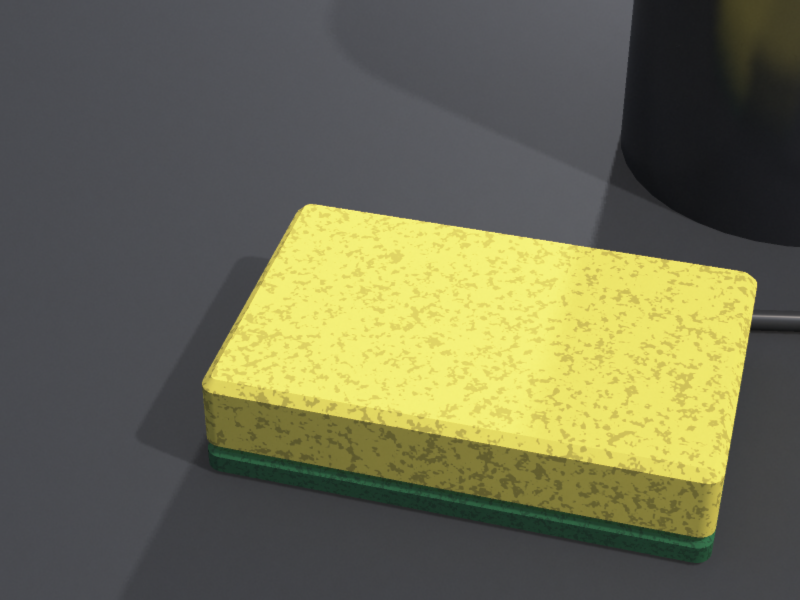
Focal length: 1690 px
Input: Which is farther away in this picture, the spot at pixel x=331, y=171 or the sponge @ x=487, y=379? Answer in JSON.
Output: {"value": "spot at pixel x=331, y=171"}
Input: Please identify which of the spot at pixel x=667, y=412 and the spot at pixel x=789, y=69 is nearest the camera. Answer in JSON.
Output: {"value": "spot at pixel x=667, y=412"}
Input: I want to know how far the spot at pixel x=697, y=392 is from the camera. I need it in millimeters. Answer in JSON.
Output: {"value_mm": 332}
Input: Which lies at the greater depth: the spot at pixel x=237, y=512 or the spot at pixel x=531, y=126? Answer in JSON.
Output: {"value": "spot at pixel x=531, y=126"}
